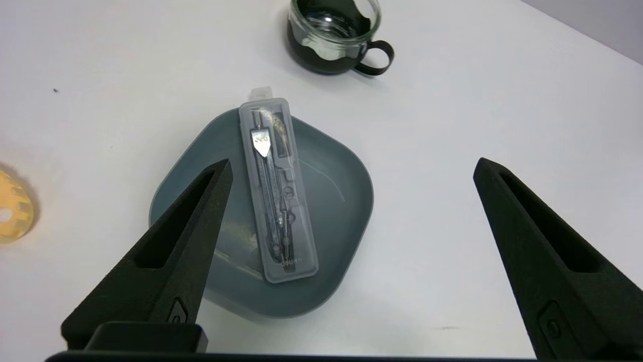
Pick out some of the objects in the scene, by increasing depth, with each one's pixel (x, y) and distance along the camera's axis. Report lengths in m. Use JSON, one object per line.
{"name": "yellow plastic object", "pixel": [16, 208], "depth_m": 0.197}
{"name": "clear plastic compass case", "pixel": [285, 238], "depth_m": 0.216}
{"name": "glass cup", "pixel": [326, 36], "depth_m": 0.250}
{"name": "gray plate", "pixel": [338, 186], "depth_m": 0.252}

